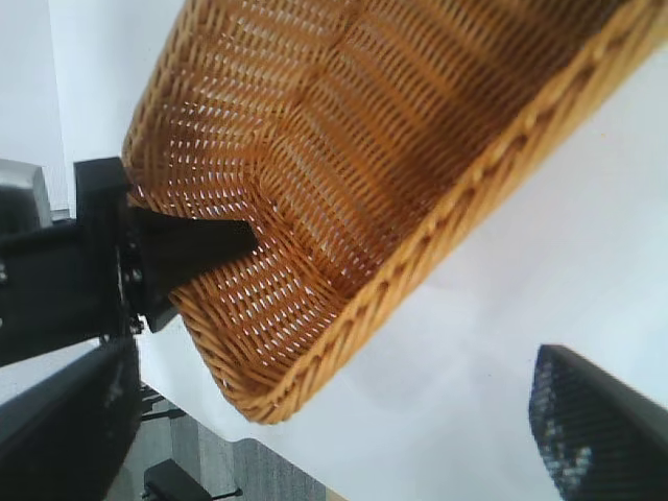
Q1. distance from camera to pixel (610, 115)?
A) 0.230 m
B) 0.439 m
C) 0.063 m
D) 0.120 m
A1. A) 0.230 m

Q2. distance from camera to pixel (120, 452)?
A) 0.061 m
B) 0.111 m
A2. B) 0.111 m

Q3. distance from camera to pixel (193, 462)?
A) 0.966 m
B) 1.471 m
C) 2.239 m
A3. C) 2.239 m

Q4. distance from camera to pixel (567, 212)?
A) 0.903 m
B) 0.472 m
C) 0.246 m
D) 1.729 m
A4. C) 0.246 m

